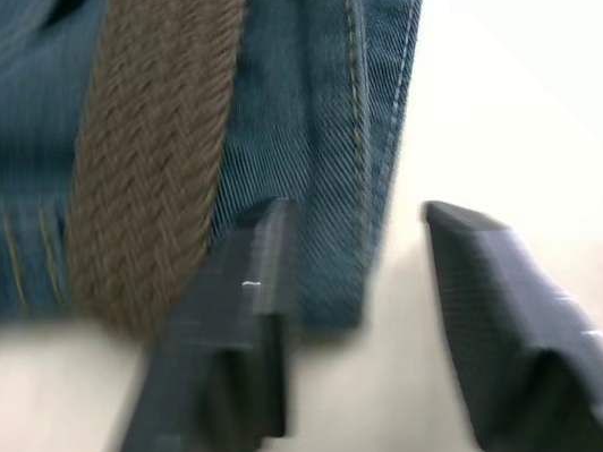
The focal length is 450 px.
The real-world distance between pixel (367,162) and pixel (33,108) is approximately 7.7cm.
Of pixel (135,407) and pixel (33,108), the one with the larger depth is pixel (33,108).
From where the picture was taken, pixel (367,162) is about 10.3cm away.
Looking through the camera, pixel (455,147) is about 11.3cm away.
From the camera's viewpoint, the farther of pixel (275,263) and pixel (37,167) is pixel (37,167).
